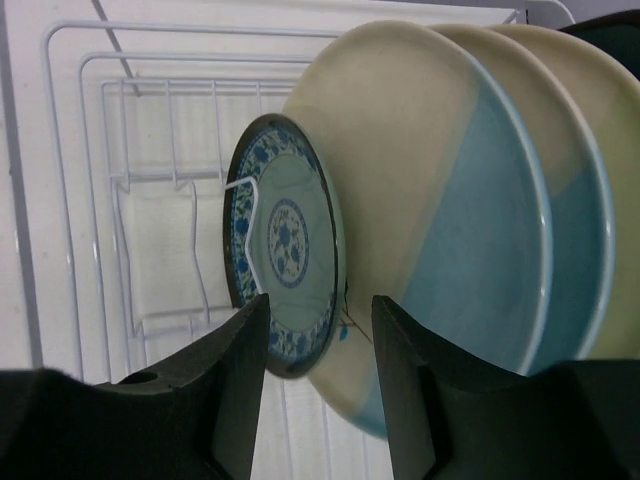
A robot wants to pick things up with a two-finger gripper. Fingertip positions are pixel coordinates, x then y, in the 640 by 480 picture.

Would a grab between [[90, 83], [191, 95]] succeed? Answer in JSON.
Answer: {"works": false, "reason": "misses"}

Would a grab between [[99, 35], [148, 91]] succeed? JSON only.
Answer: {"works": true}

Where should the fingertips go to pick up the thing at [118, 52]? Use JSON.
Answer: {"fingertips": [[86, 22], [137, 97]]}

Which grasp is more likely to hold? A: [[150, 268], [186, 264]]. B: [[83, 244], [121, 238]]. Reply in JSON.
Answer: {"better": "B", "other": "misses"}

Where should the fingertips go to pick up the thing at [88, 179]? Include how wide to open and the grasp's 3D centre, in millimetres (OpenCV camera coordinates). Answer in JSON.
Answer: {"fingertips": [[79, 221], [122, 217]], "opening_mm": 27, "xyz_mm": [-153, -16, 268]}

